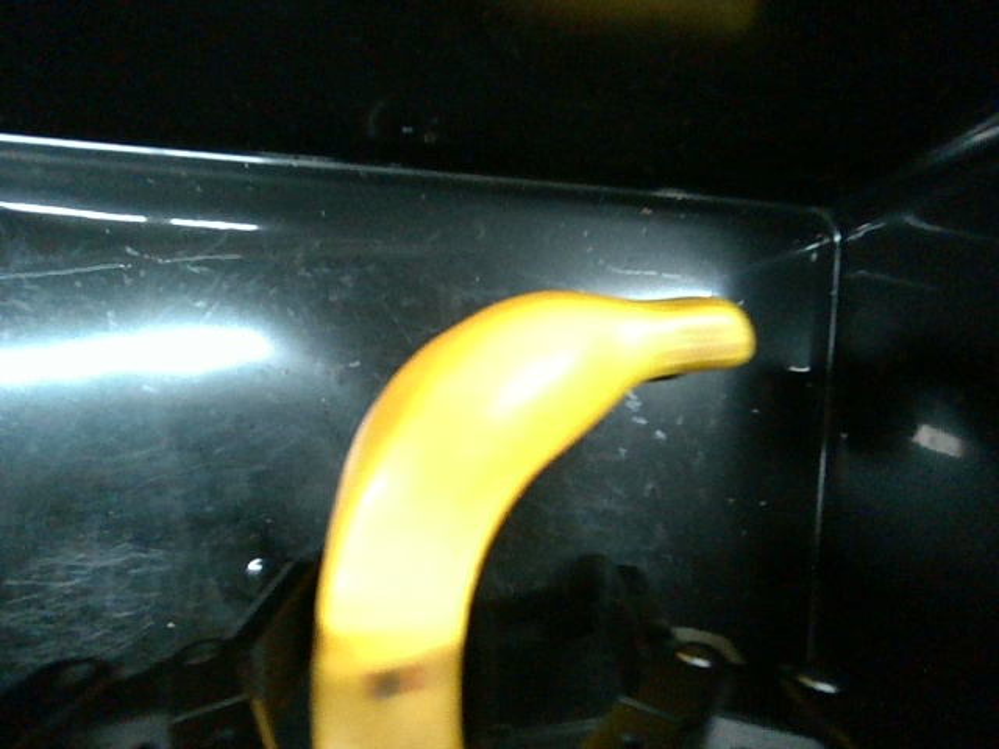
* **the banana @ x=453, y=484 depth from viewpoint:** 12.1 cm
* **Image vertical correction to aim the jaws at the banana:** Up
